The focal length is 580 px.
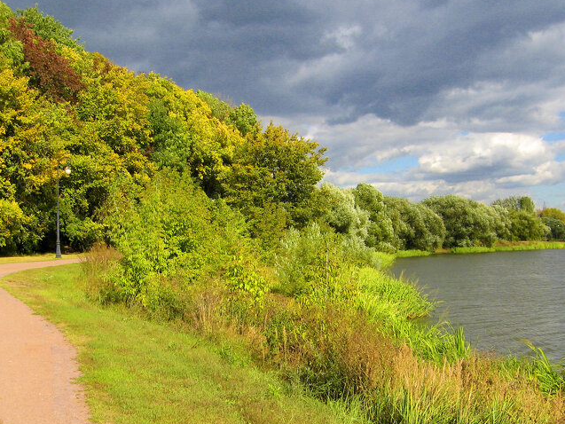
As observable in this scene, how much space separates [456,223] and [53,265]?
6141cm

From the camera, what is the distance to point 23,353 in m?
8.90

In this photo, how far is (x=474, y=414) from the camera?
7.30 metres

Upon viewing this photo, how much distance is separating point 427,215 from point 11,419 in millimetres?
69609

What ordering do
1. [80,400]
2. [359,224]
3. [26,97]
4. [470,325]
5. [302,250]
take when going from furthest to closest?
[359,224]
[26,97]
[470,325]
[302,250]
[80,400]

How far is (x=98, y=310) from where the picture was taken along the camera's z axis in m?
14.6

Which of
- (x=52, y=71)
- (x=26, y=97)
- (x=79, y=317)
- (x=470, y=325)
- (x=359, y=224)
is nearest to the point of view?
(x=79, y=317)

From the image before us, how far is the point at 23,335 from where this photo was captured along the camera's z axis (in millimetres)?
10269

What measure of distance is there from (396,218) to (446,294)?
38.8 m

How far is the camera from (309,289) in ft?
48.6

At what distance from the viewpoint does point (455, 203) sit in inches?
3072

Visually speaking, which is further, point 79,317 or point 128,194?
point 128,194

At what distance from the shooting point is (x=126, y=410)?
617cm

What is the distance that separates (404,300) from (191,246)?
9746 mm

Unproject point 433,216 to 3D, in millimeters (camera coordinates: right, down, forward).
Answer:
(18003, 782, 72545)

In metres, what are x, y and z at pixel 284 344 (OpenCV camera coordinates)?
(0.03, 2.42, 10.40)

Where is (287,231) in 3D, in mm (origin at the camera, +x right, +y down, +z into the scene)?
(256, 1179, 33115)

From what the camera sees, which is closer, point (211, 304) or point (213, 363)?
point (213, 363)

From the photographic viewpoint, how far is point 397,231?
6623 cm

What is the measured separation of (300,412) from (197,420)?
131 cm

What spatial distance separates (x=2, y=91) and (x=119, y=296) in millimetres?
19925

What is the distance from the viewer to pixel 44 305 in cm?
1387
